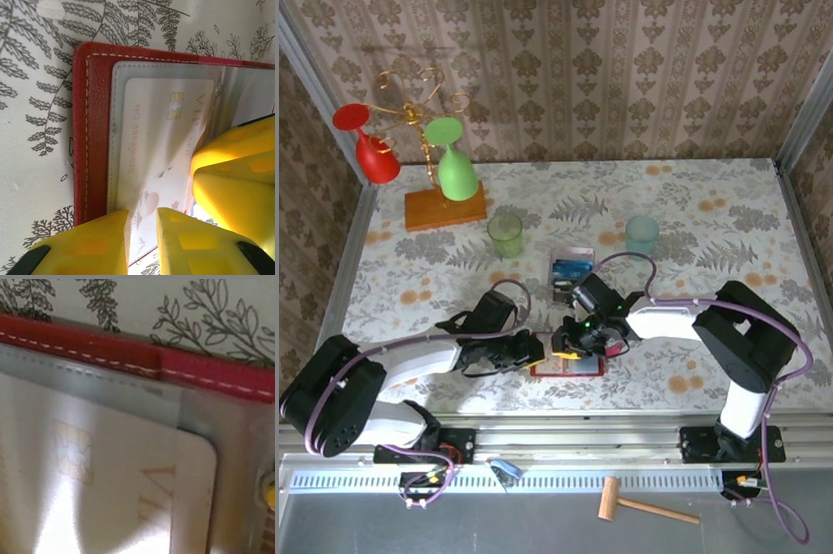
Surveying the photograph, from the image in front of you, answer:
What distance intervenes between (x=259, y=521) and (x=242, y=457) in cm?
1.1

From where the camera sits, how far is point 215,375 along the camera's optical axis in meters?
0.068

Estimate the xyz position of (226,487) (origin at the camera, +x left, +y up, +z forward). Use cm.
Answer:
(-1.3, -1.1, 7.1)

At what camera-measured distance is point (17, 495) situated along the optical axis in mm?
104

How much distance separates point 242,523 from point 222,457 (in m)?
0.011

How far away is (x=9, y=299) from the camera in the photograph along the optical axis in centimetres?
9.3

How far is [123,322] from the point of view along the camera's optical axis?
78mm

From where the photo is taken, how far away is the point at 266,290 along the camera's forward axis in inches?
2.47

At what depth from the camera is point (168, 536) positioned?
0.264ft

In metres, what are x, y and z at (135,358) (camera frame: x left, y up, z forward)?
(0.000, 0.009, 0.074)

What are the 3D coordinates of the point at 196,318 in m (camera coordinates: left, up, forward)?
(-0.008, 0.014, 0.070)

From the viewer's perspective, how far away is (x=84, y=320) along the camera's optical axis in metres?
0.084

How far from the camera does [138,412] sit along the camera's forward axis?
2.95 inches

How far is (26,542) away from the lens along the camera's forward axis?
0.110 m

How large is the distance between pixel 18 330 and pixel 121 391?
2.5cm

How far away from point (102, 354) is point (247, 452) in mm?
27

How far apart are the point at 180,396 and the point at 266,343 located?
1.4 cm

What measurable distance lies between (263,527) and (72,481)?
3.7 cm
